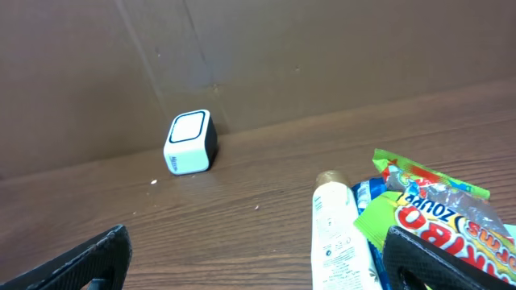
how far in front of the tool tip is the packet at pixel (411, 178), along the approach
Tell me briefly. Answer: 16 cm from the fingertips.
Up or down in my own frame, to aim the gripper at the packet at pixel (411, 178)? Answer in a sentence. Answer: Move the gripper down.
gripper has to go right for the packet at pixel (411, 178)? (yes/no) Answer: yes
